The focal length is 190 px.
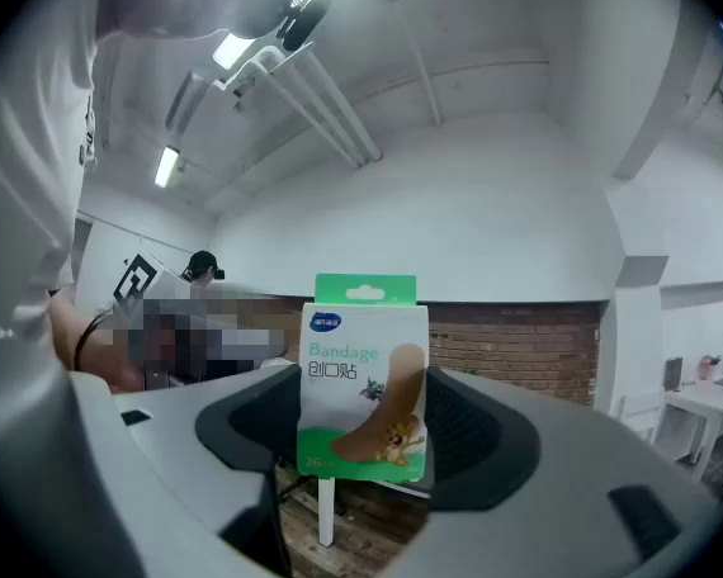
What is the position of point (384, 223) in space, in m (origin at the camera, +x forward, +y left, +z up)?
(1.187, -0.151, 0.422)

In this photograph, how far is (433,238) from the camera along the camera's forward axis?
1.011 meters

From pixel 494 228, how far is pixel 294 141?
197.6 cm

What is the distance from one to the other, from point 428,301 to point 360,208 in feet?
2.688

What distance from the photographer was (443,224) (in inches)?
39.22

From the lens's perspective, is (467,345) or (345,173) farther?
(345,173)

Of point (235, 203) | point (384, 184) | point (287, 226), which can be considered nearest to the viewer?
point (384, 184)

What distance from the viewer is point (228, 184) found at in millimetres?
2322

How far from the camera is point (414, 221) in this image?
1.090m

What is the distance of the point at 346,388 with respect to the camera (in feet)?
0.293

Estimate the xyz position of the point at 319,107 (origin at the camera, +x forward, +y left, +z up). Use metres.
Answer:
(1.135, 0.353, 1.435)

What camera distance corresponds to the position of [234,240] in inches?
91.83

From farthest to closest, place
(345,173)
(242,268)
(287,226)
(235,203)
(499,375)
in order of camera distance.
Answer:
(235,203), (242,268), (287,226), (345,173), (499,375)

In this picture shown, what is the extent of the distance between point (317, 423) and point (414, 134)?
5.928 feet

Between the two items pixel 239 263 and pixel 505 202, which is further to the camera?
pixel 239 263

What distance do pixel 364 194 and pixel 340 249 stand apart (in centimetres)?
45.8

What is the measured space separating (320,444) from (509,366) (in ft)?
3.611

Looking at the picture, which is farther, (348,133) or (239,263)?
(239,263)

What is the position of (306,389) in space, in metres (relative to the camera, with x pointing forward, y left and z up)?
(0.090, 0.028, -0.051)

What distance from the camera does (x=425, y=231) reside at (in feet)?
3.412

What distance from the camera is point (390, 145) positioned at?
1.336m

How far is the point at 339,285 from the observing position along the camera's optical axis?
0.105 m

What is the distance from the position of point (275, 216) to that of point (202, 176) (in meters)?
1.817
